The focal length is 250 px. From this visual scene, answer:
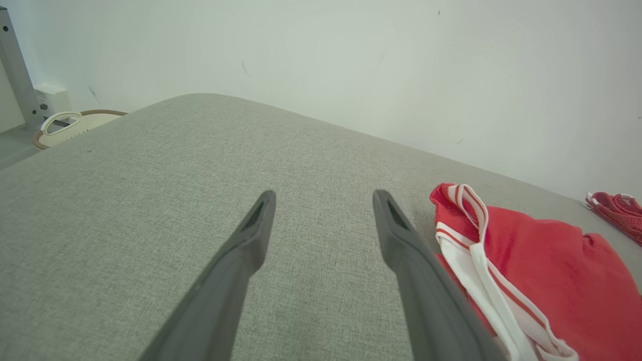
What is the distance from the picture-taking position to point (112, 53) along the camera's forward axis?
22.94 inches

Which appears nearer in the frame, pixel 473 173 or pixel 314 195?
pixel 314 195

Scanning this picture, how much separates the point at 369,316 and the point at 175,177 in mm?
207

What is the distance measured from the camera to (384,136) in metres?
0.614

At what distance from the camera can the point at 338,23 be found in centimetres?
50.5

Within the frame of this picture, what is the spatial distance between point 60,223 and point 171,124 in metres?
0.178

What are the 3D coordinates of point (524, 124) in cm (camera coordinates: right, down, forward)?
(47.8, -15.8, 55.9)

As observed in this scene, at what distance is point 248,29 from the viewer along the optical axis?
1.733 ft

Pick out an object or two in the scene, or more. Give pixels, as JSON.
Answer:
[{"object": "red garment", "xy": [551, 266]}]

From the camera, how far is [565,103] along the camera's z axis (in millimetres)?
524

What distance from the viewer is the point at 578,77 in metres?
0.496

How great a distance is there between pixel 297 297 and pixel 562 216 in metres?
0.427

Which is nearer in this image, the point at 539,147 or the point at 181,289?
the point at 181,289

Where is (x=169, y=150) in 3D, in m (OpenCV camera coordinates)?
(-0.165, -0.045, 0.261)

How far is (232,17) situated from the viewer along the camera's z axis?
51.9 cm

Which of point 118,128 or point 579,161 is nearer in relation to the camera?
point 118,128

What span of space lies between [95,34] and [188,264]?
75.0 centimetres

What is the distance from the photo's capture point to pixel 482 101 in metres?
0.546
